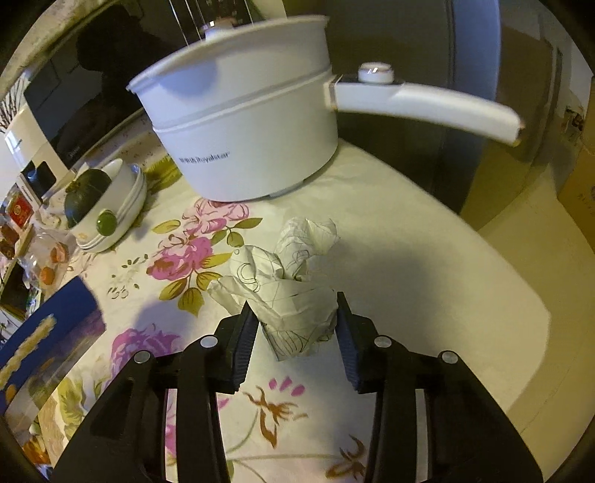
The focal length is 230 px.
<question>Point (142, 305) vs point (124, 193): is the first one nearer the camera? Answer yes or no.</question>
<answer>Yes.</answer>
<question>How far off is point (219, 364) from whoever took this picture (mm)? Roughly is fine. Just the number.</question>
<answer>69</answer>
<question>please estimate depth for point (395, 63)
(Unit: mm) Roughly is fine. Just the number.</question>
<answer>250</answer>
<question>Quick one: depth of point (149, 77) (mm)? Roughly is fine. Just the number.</question>
<answer>113</answer>
<question>Is point (285, 99) farther from the camera than point (198, 220)? Answer yes or no.</question>
<answer>No.</answer>
<question>Length of the straight line joining point (124, 193) and point (149, 77) (mm)? Roughly is fine. Just the number.</question>
<answer>200</answer>
<question>In the actual world, point (198, 220) is how far from point (285, 99) (mm)? Roughly is fine. Just the number.</question>
<answer>169</answer>
